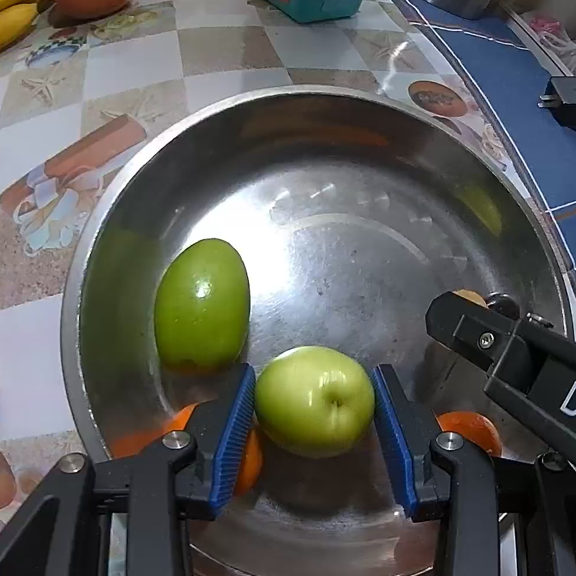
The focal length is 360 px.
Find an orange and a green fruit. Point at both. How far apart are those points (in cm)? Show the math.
Orange: at (473, 426), depth ≈ 13.3 cm
Green fruit: at (203, 297), depth ≈ 12.2 cm
Offset in the image plane ≈ 12.1 cm
Depth offset = 13.3 - 12.2 = 1.1 cm
Total distance = sqrt(offset in the image plane^2 + depth offset^2) = sqrt(12.1^2 + 1.1^2) = 12.1 cm
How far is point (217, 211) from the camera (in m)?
0.167
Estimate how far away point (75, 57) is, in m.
0.183
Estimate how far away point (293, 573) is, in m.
0.100
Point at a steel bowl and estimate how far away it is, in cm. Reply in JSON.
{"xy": [355, 210], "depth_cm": 18.7}
